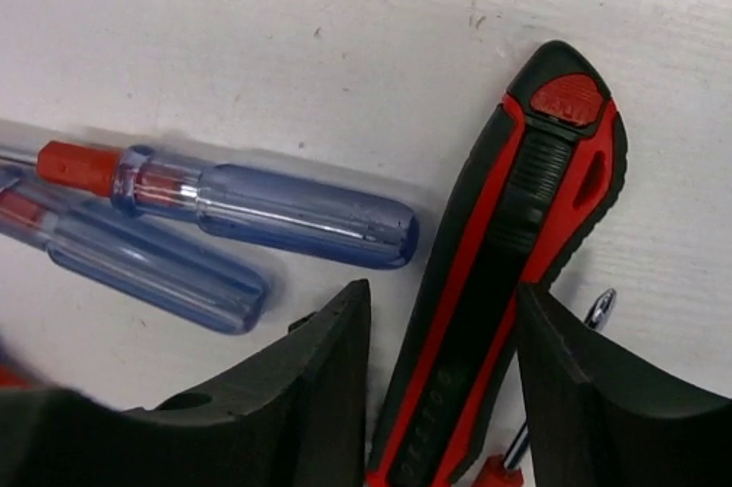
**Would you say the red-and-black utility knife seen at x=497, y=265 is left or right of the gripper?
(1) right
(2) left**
(1)

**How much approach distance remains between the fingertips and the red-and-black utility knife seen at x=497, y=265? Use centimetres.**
0.6 centimetres

